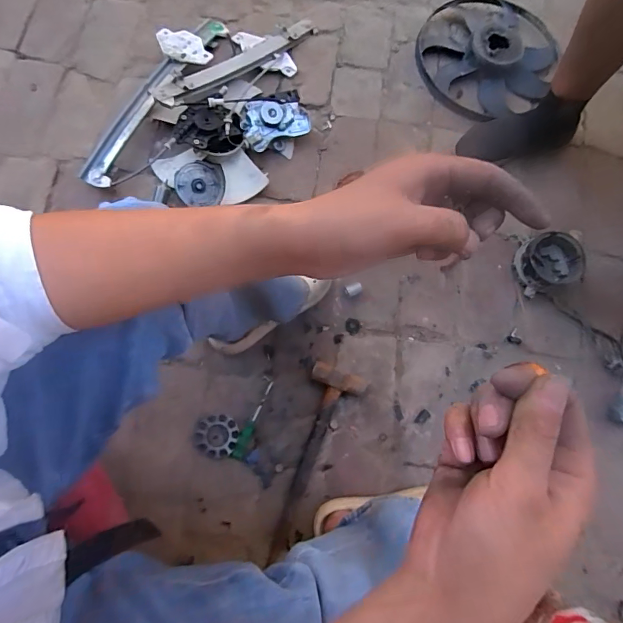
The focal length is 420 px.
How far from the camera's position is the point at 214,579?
0.40 m

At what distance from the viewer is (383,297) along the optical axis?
32.75 inches

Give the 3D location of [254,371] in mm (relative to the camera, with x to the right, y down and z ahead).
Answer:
(-107, 114, 800)

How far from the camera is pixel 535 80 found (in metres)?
0.94

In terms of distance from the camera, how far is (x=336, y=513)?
28.14 inches

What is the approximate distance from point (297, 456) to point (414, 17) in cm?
102.5

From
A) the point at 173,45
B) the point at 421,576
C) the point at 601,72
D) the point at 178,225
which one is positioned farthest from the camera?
the point at 173,45

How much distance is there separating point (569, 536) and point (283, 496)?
2.049 ft

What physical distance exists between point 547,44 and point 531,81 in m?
0.10

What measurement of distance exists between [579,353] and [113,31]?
123.9 cm

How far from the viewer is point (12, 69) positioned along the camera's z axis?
930 millimetres

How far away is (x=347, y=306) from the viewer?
824 mm

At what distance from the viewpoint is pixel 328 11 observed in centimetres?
99.9

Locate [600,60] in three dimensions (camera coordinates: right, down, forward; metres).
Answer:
(0.482, -0.419, 0.700)

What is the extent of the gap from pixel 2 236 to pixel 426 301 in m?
0.72

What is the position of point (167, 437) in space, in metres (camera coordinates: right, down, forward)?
(-0.259, 0.227, 0.762)

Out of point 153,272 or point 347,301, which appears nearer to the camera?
point 153,272

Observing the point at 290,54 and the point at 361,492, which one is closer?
the point at 361,492

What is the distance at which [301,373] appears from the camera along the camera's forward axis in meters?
0.79

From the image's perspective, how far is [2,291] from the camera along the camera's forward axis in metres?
0.27

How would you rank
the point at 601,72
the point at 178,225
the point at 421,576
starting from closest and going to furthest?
1. the point at 421,576
2. the point at 178,225
3. the point at 601,72

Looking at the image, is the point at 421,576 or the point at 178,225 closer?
the point at 421,576

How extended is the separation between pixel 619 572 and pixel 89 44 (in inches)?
59.60
